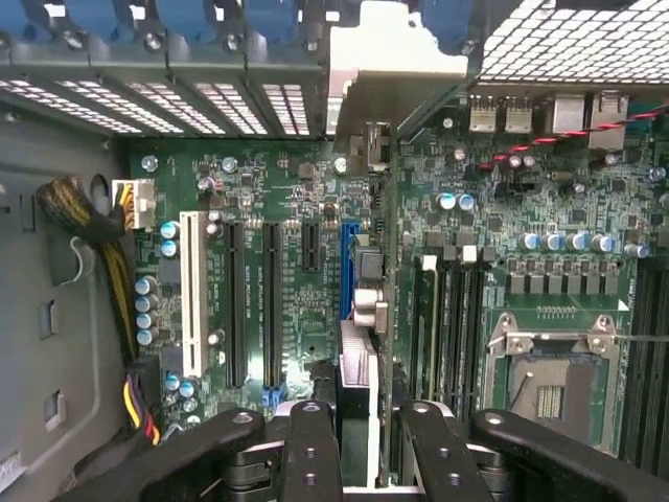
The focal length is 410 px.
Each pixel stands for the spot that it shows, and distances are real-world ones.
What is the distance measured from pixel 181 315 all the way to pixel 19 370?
81 mm

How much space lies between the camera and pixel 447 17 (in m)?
0.10

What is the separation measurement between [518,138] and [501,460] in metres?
0.17

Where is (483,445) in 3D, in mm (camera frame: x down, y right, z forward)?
(46, 36, 99)

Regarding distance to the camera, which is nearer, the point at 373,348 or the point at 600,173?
the point at 373,348

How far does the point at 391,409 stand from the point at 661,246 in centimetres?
19.6

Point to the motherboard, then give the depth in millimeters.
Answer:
(292, 168), 214 millimeters

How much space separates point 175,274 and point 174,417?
82mm

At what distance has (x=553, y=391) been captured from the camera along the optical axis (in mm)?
231

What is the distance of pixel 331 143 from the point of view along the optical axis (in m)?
0.21

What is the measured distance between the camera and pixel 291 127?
7.23 inches

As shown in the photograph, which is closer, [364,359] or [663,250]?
[364,359]

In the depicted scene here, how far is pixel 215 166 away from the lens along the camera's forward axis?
21.4cm

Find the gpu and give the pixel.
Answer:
(356, 314)

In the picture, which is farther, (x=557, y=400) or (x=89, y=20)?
(x=557, y=400)

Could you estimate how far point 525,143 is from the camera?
0.21m

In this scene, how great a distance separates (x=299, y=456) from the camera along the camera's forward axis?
83mm

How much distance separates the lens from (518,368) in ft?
0.74

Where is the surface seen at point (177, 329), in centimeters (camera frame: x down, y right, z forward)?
(4.0, -8.5, 22.2)
